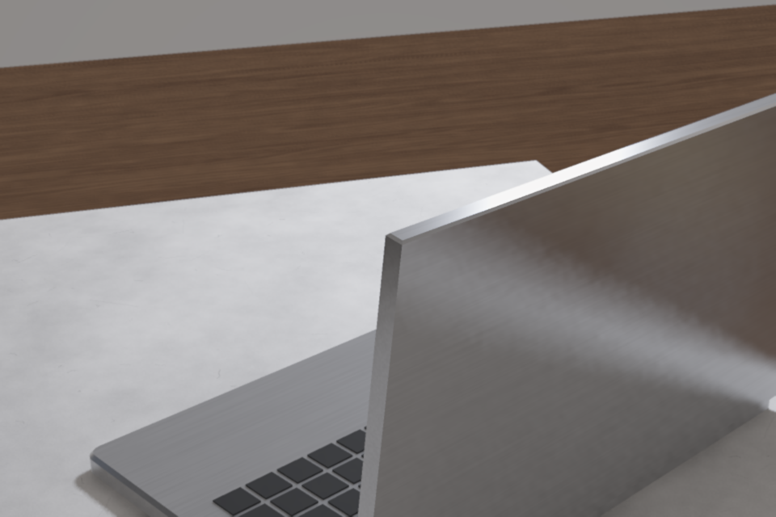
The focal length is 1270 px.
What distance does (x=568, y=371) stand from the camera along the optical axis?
51.6 centimetres

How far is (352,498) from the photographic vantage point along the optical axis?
59.2 centimetres

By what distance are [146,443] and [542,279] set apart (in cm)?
26.0

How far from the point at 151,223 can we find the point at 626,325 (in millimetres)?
507

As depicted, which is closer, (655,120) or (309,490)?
(309,490)

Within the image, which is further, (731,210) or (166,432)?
(166,432)

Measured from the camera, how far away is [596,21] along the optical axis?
5.331 metres

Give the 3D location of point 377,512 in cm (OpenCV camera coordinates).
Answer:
(-0.4, 9.2, 46.2)

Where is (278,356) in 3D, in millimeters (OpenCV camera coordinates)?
(-65, 58, 752)

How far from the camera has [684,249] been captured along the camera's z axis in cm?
54.0

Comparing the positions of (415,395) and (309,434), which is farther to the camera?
(309,434)

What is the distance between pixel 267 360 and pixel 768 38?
4.641 metres

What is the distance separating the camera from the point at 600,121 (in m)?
4.024

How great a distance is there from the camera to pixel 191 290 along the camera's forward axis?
841 millimetres

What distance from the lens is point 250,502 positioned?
59.0 cm

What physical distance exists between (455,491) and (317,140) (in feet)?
11.234

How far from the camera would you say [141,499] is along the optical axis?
60.1cm

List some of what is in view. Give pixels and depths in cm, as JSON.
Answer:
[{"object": "laptop", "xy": [512, 353], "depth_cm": 48.0}]
